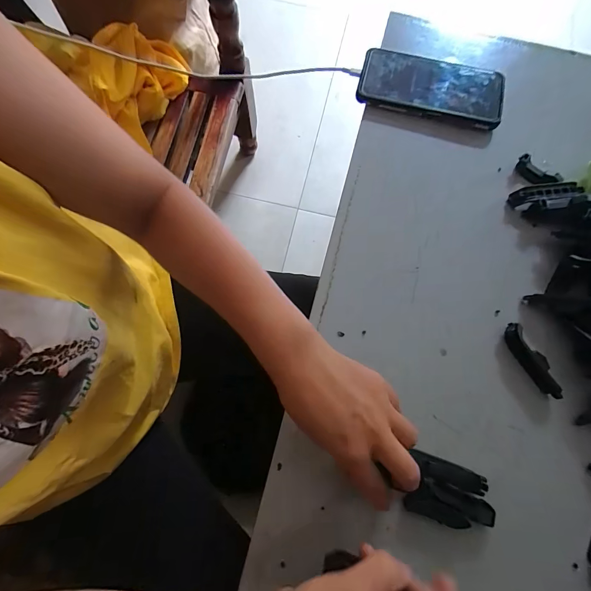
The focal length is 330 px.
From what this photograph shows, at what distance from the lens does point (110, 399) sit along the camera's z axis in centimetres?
30.8

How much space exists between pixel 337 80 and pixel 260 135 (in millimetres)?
291

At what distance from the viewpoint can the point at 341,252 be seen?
353mm

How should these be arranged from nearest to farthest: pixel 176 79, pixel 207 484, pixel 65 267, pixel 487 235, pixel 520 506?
1. pixel 65 267
2. pixel 520 506
3. pixel 487 235
4. pixel 207 484
5. pixel 176 79

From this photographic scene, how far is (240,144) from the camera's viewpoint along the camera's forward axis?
1.016 metres

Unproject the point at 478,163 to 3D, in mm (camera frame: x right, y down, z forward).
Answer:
(209, -151, 382)

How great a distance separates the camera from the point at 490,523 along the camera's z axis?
28.3cm

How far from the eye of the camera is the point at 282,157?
1.163 meters

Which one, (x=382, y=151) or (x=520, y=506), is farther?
(x=382, y=151)

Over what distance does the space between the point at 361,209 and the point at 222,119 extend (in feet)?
1.619

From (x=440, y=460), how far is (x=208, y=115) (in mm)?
742

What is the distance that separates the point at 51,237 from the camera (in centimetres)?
21.1

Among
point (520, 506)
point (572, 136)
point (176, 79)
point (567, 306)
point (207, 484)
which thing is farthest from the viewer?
point (176, 79)

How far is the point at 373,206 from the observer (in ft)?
1.192

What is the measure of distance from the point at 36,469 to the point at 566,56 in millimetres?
738

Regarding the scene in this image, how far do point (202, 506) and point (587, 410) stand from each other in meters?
0.504

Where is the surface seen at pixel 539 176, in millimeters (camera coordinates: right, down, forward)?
(272, -133, 373)

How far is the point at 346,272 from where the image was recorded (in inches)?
13.63

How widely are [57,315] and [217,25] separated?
683mm

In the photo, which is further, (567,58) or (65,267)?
(567,58)

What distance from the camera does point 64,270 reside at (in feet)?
0.757

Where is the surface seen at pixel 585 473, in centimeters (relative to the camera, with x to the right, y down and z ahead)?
(26.0, 16.0, 30.1)

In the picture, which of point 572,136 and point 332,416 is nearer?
point 332,416
